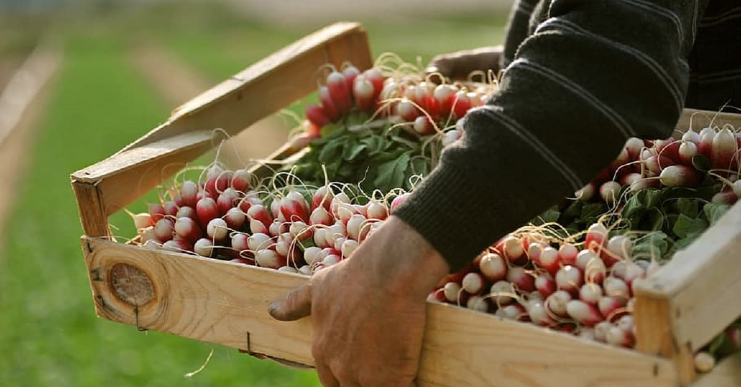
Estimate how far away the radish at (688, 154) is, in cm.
207.5
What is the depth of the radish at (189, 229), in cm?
219.6
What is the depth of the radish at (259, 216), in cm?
218.6
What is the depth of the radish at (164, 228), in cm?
221.0
